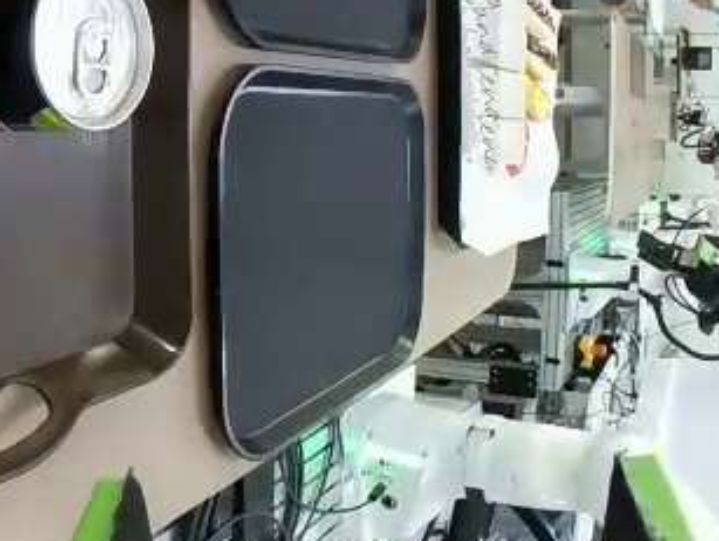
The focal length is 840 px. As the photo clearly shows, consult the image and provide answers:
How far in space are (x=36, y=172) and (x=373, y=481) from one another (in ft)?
2.96

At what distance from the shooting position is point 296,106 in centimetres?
58.4

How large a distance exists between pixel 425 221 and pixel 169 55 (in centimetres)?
42.8

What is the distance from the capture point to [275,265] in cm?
57.8

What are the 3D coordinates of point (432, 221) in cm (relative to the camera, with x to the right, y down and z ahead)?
(7.5, -5.0, 86.6)

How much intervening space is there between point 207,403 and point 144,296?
0.349ft

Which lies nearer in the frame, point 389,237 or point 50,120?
point 50,120

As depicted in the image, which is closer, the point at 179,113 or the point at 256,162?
the point at 179,113

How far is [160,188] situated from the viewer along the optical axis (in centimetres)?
44.0

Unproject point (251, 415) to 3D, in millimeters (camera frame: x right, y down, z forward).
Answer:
(-73, 99, 565)

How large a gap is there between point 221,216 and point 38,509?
20.5cm

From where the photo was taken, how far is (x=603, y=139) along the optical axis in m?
2.87

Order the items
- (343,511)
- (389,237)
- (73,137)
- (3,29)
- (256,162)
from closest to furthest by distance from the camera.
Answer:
(3,29), (73,137), (256,162), (389,237), (343,511)

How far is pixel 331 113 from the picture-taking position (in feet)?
2.08

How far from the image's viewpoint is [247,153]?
20.90 inches

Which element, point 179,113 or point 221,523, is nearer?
point 179,113

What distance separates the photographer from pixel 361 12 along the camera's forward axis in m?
0.67

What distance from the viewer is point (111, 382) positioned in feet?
1.34

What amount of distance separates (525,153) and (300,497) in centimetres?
50.6

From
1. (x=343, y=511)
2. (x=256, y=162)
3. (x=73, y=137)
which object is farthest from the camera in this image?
(x=343, y=511)

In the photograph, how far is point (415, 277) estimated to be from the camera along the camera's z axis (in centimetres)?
82.8

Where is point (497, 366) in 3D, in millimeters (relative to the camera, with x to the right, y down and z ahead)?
(520, 362, 3136)

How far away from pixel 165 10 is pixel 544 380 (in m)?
2.83
